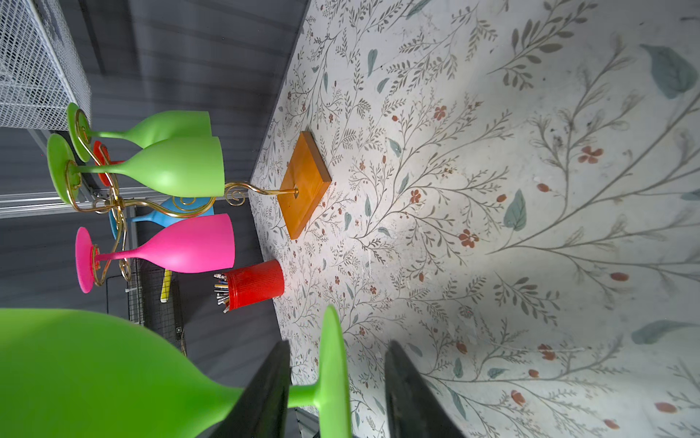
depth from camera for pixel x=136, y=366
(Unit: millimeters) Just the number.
98
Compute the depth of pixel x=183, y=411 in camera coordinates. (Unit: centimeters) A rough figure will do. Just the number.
10
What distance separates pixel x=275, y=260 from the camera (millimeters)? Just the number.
754
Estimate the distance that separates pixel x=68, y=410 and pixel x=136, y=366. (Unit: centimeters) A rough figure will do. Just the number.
2
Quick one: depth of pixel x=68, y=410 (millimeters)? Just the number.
81
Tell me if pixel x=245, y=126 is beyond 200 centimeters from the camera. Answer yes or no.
No
